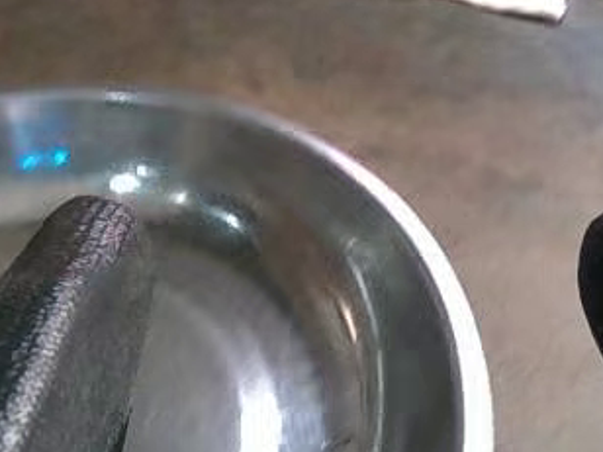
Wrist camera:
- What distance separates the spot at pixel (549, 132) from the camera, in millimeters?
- About 270 mm
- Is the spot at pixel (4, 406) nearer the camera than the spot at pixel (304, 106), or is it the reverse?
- The spot at pixel (4, 406)
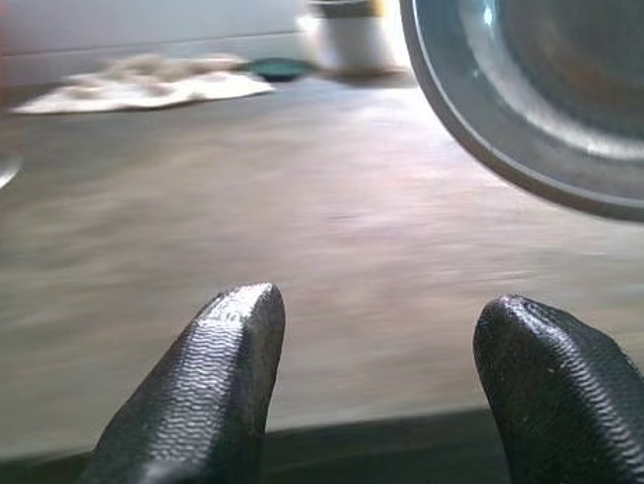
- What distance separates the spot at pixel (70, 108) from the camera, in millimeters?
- About 554 mm
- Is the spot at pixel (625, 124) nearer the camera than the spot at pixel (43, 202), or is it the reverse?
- The spot at pixel (625, 124)
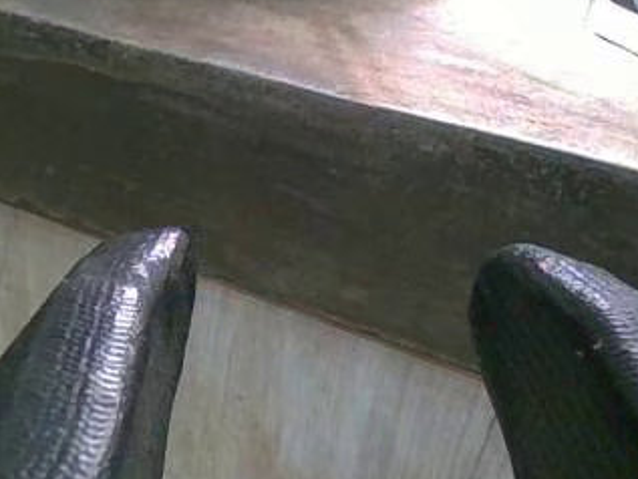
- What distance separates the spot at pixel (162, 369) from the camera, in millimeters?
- About 82 mm
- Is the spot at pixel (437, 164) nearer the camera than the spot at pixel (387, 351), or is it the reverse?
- The spot at pixel (437, 164)
